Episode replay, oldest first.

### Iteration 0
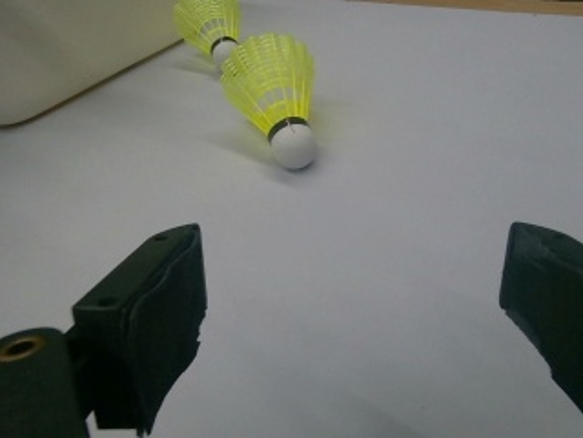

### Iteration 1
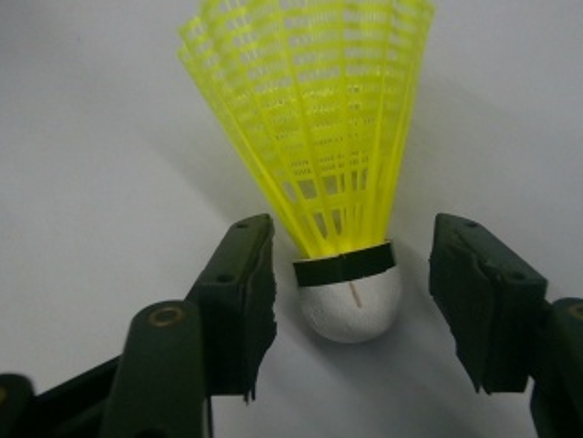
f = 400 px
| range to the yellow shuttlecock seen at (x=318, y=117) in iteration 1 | 8.5 centimetres |
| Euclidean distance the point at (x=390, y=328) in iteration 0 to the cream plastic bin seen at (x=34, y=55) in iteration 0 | 34.9 centimetres |
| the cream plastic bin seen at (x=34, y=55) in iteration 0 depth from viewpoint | 33.2 centimetres |
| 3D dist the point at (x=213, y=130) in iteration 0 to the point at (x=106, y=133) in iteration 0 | 9.0 centimetres |
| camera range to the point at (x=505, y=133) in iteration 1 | 12.3 centimetres |
